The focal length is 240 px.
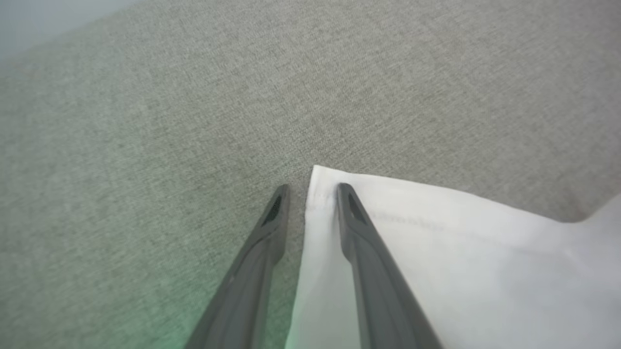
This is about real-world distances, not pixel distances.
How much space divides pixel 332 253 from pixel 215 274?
46mm

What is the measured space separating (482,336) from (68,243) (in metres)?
0.17

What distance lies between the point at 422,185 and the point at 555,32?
0.443ft

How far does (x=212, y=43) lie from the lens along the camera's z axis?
0.11 metres

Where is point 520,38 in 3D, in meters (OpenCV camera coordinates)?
(0.119, -0.082, 0.124)

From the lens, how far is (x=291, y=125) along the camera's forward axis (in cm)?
10.1

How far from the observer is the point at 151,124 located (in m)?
0.10

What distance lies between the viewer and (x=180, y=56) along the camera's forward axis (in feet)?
0.36

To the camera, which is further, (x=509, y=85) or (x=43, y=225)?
(x=509, y=85)

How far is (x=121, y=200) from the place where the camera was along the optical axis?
8.9 centimetres

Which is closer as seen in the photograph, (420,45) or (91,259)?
(91,259)

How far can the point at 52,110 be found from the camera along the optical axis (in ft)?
0.33

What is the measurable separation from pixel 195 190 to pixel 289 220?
0.04 metres

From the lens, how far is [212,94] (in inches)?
4.06

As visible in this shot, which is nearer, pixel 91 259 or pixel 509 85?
pixel 91 259

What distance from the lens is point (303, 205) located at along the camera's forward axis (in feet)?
0.33

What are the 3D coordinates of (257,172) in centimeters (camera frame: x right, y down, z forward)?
(-2.0, -0.5, 9.5)

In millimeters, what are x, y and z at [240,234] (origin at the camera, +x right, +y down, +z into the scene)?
(-25, 19, 89)

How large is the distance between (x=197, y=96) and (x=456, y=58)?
5.02 inches

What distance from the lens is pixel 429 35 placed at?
0.12 meters

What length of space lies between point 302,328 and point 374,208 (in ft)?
0.19
